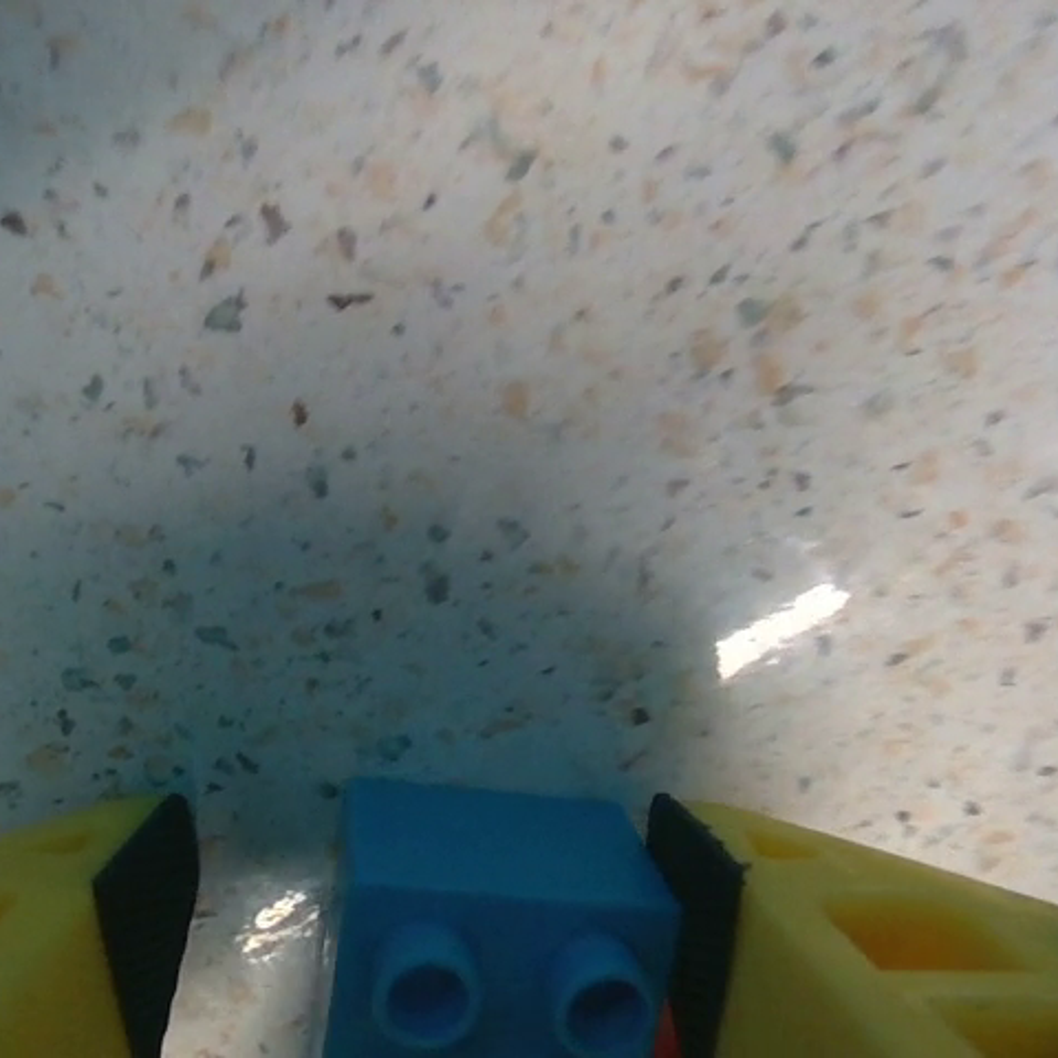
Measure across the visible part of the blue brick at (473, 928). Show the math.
True size ≈ 3.2 cm
Edges: (339, 917), (675, 945)
Size in pixels = √((675 − 339)² + (945 − 917)²) = 337 px
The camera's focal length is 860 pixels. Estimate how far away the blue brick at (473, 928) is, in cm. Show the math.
Depth = focal length × true size / size in pixels = 860 × 3.2 / 337 = 8.2 cm
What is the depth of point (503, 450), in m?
0.088
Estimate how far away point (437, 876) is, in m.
0.080
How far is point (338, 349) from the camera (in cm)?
8.5
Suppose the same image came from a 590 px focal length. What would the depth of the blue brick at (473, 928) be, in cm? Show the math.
Depth = focal length × true size / size in pixels = 590 × 3.2 / 337 = 5.6 cm
